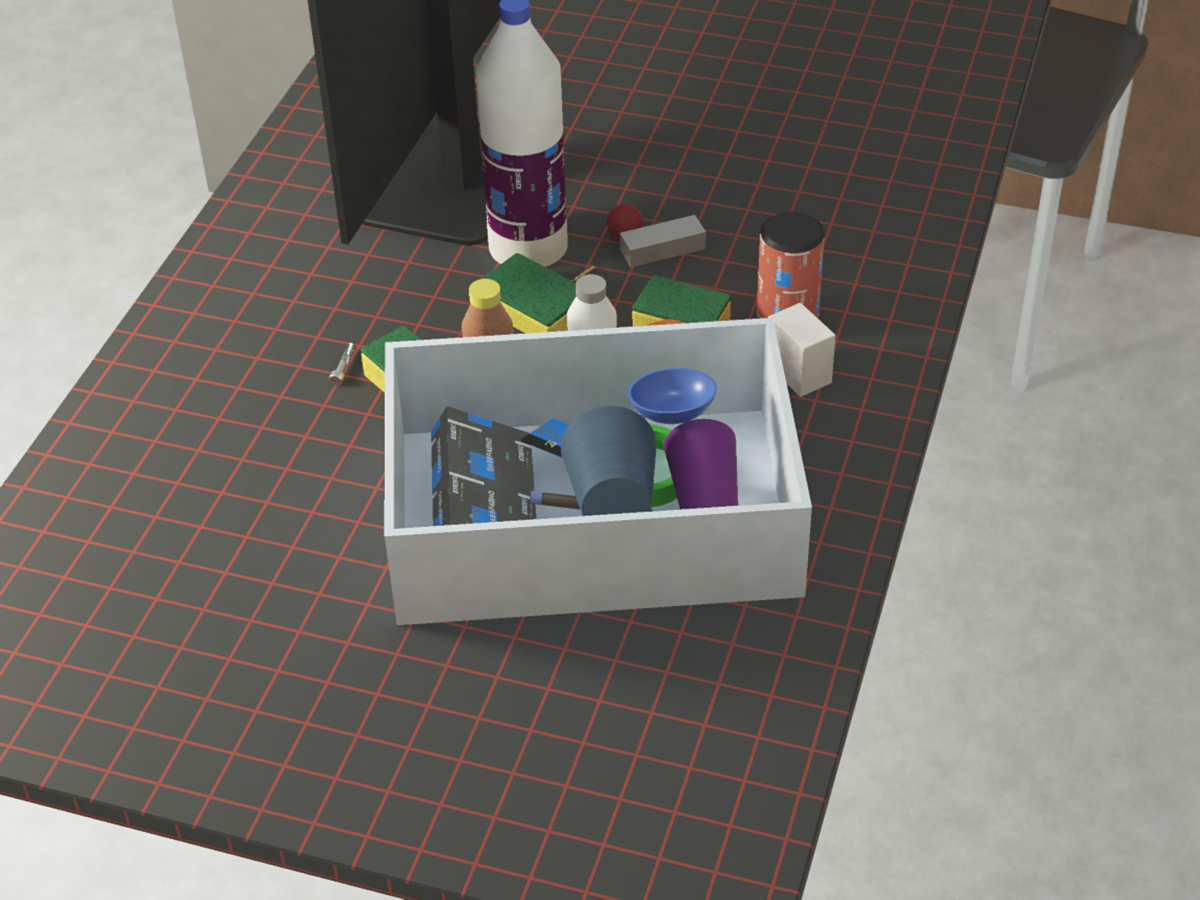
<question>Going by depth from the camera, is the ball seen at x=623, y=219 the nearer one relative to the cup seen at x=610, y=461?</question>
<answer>no</answer>
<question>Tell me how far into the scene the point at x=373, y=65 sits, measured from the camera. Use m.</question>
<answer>2.07 m</answer>
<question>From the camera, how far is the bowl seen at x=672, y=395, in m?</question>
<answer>1.98 m</answer>
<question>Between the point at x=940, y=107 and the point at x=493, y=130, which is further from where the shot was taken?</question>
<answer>the point at x=940, y=107</answer>
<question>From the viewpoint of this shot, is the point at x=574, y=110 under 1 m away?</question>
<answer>no</answer>
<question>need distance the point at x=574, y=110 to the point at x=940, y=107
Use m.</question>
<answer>0.44 m</answer>
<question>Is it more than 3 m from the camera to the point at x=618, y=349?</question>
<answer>no</answer>
